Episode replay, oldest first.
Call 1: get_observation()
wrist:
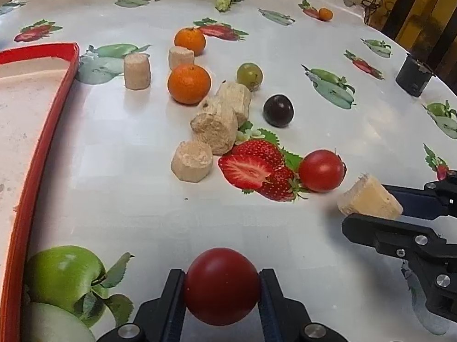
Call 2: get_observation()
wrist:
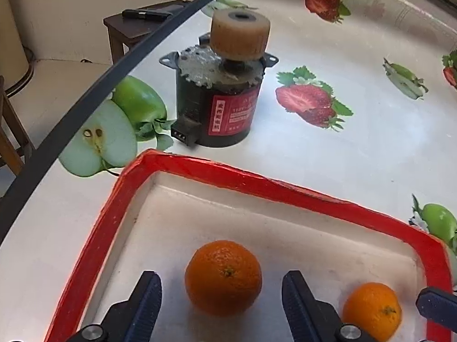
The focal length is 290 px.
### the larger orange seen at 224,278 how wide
roughly 1.4 in

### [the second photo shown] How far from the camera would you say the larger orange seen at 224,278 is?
Close to 4.7 in.

